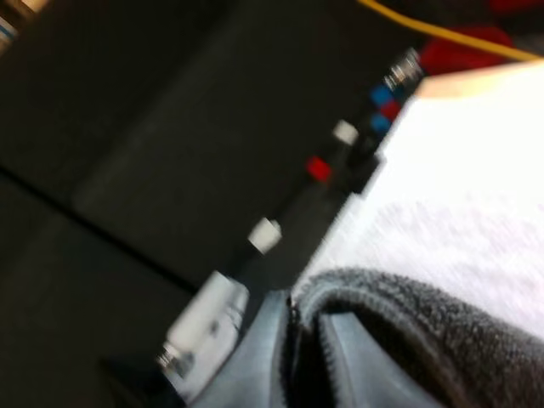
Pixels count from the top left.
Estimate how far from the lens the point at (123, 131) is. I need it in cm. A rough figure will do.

It's roughly 75 centimeters from the lens.

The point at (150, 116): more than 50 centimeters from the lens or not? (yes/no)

yes

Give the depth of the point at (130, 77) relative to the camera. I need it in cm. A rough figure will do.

Roughly 75 centimeters.

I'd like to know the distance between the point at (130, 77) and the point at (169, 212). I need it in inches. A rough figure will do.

Somewhere around 8 inches.

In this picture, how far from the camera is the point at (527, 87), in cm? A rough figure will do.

I'd estimate 61 centimeters.

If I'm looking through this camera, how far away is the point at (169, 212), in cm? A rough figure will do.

79 centimeters from the camera.

